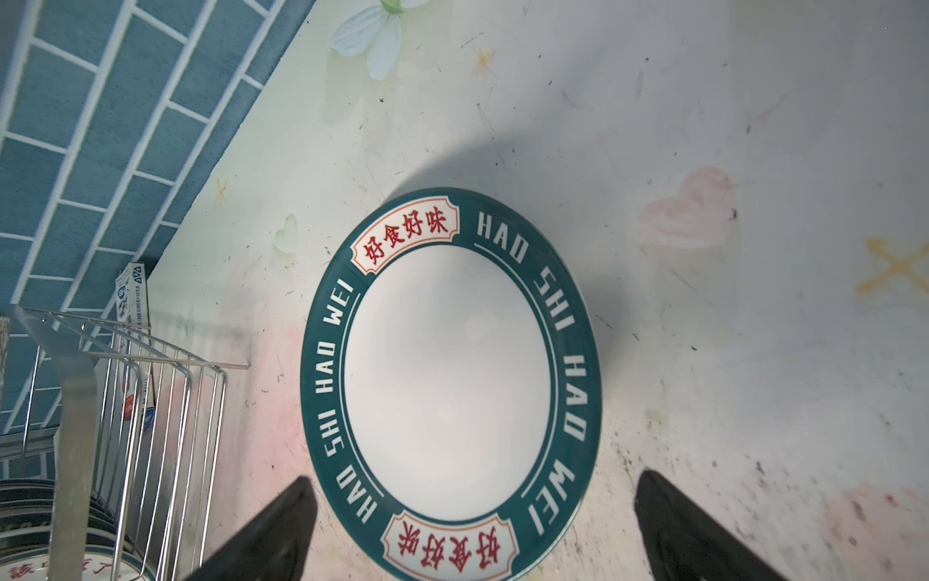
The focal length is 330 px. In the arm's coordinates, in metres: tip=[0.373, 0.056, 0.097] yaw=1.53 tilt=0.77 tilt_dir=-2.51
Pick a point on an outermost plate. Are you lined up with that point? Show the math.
Outermost plate: at (495, 545)
Where the gripper would land if it went straight down: (540, 438)
Gap right in the image ≈ -0.017 m
Gap up in the image ≈ -0.041 m
Image right, in the arm's axes = (cos(yaw), sin(yaw)) = (cos(1.53), sin(1.53)) = (0.041, 0.999)
Image up, in the arm's axes = (-sin(yaw), cos(yaw)) = (-0.999, 0.041)
Move = gap right · image right + gap up · image up = -0.017 · (0.041, 0.999) + (-0.041) · (-0.999, 0.041) = (0.040, -0.019) m
Target = tip + move = (0.373, 0.056) + (0.040, -0.019) = (0.413, 0.037) m
Distance to move = √(0.040² + (-0.019)²) = 0.044 m
Lined up (within 0.02 m)? 0.044 ≥ 0.02, so no
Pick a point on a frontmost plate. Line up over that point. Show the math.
Frontmost plate: at (446, 533)
Where the gripper would land if it went straight down: (540, 438)
Gap right in the image ≈ -0.043 m
Gap up in the image ≈ -0.043 m
Image right, in the arm's axes = (cos(yaw), sin(yaw)) = (cos(1.53), sin(1.53)) = (0.041, 0.999)
Image up, in the arm's axes = (-sin(yaw), cos(yaw)) = (-0.999, 0.041)
Move = gap right · image right + gap up · image up = -0.043 · (0.041, 0.999) + (-0.043) · (-0.999, 0.041) = (0.041, -0.045) m
Target = tip + move = (0.373, 0.056) + (0.041, -0.045) = (0.414, 0.011) m
Distance to move = √(0.041² + (-0.045)²) = 0.061 m
Already lined up (within 0.02 m)? 0.061 ≥ 0.02, so no
